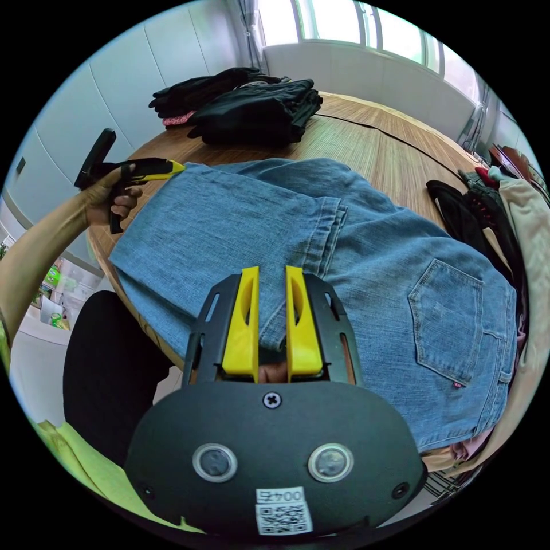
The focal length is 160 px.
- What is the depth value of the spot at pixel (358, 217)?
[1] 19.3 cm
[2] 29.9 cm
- 1
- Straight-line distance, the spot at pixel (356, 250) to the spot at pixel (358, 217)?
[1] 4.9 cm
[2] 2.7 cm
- 1
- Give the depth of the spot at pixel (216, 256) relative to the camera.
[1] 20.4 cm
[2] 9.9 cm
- 1
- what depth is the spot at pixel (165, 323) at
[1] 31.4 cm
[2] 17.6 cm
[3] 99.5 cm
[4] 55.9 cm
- 2
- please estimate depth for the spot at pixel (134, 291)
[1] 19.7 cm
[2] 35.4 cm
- 1
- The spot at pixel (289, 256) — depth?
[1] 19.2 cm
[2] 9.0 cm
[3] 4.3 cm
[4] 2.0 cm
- 1
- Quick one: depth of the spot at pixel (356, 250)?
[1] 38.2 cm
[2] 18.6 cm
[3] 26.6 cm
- 2
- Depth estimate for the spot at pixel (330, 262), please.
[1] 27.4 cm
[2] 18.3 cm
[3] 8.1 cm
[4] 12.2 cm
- 2
